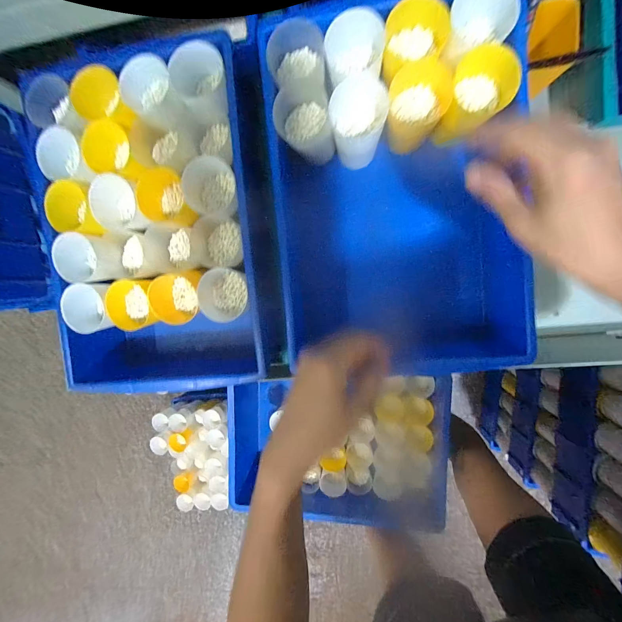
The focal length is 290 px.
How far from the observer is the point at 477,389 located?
101.2 centimetres

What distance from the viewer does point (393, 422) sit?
26.51 inches

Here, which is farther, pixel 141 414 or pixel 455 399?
pixel 141 414

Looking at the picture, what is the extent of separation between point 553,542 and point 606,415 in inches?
9.87

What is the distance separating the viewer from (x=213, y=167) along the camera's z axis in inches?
14.53

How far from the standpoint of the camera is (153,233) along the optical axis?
35.9 cm

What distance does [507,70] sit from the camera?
0.295 meters

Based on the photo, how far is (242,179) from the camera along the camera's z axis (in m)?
0.337

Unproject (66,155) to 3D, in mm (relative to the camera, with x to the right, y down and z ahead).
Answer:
(-326, -208, 383)

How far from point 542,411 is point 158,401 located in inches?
49.47

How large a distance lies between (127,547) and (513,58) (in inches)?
71.79

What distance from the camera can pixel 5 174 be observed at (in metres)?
0.455

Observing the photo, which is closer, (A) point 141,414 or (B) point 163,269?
(B) point 163,269

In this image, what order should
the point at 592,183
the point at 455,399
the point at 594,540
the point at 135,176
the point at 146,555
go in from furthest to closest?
the point at 146,555, the point at 455,399, the point at 594,540, the point at 135,176, the point at 592,183

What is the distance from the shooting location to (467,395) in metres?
1.033

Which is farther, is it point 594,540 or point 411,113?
point 594,540

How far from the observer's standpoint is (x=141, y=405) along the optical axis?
1179mm

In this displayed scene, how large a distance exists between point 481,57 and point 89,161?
467 mm

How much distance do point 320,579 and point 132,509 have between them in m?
0.818

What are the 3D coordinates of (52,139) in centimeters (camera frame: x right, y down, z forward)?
(-33.3, -22.2, 37.1)

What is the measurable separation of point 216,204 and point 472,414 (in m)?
1.075

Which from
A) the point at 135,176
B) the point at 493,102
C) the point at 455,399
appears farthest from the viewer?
the point at 455,399

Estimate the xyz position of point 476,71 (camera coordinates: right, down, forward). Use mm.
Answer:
(185, -268, 321)
